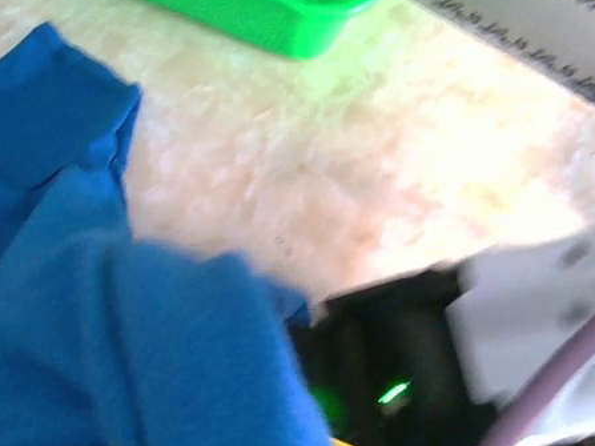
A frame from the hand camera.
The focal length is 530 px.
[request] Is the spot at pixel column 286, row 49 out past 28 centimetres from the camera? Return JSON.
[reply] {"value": true}
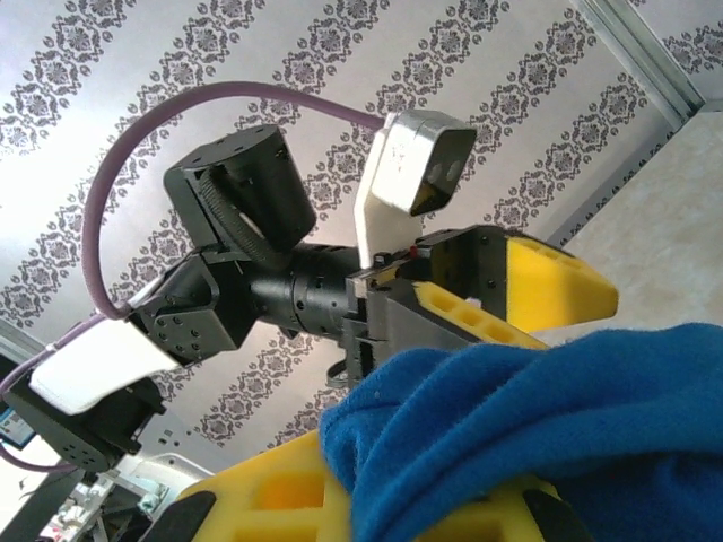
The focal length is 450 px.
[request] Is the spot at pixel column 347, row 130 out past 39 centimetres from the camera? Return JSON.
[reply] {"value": true}
